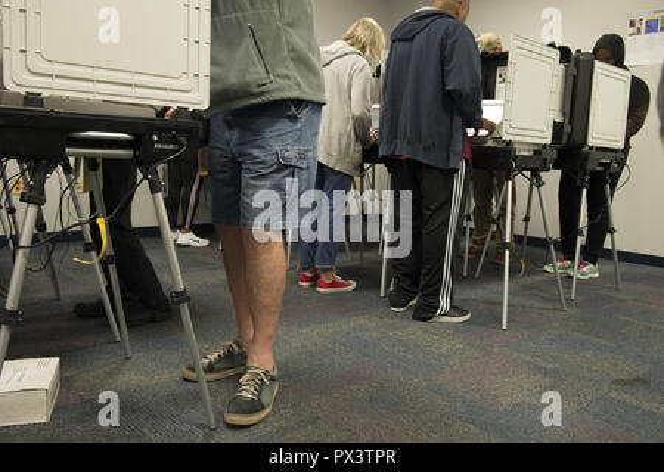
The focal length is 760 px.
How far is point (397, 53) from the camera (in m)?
3.90
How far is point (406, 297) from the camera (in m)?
4.05
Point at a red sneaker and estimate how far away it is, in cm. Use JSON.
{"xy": [335, 285], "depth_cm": 439.5}
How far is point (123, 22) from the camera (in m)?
2.38
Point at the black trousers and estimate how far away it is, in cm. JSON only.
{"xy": [430, 232], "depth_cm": 383.5}
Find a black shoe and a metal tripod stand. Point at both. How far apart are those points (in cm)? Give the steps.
Black shoe: at (444, 317), depth ≈ 381.6 cm
Metal tripod stand: at (508, 223), depth ≈ 367.5 cm
Difference in the image plane ≈ 55.1 cm
Depth difference = 381.6 − 367.5 = 14.1 cm
Straight-line distance = √(difference in the image plane² + depth difference²) = √(55.1² + 14.1²) = 56.9 cm
